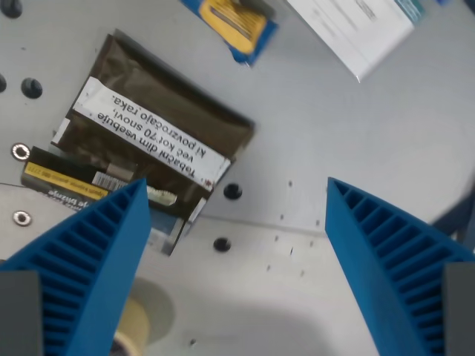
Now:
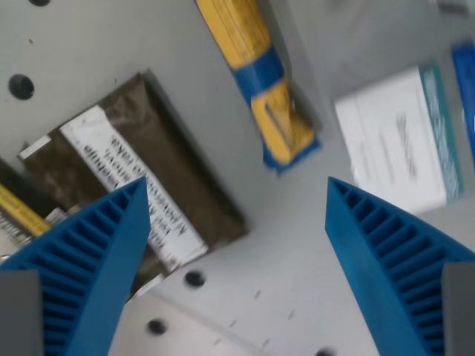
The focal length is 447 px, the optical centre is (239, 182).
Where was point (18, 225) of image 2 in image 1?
[73, 194]
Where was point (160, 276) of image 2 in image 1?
[203, 199]
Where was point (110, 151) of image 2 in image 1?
[117, 110]
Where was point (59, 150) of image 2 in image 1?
[79, 126]
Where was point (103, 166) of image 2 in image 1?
[118, 125]
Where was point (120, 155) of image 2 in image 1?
[125, 110]
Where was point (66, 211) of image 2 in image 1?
[105, 172]
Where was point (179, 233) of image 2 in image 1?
[202, 156]
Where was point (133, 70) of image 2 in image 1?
[104, 34]
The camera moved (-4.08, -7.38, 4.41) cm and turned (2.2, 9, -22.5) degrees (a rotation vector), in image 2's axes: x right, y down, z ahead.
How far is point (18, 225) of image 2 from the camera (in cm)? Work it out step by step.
Match in image 1: (73, 194)
Lens distortion: small
With the camera's turn undone = (73, 194) rotated by (-2.2, -9, 22.5) degrees = (-5, 129)
Disparity in y = 129 - 225 = -96 px
Pixels from centre = 129 - 182 = -53 px
Depth = (focal length · move down - pixels from centre · move ahead) / disparity = (447 · (-7.38) - (-53) · 4.41) / (-96) = (-3298.86 - (-233.73)) / (-96) = -3065.13 / (-96) = 31.9 cm
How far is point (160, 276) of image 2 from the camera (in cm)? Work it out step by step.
Match in image 1: (203, 199)
Lens distortion: small
With the camera's turn undone = (203, 199) rotated by (-2.2, -9, 22.5) degrees = (125, 187)
Disparity in y = 187 - 276 = -89 px
Pixels from centre = 187 - 182 = 5 px
Depth = (focal length · move down - pixels from centre · move ahead) / disparity = (447 · (-7.38) - 5 · 4.41) / (-89) = (-3298.86 - 22.05) / (-89) = -3320.91 / (-89) = 37.3 cm
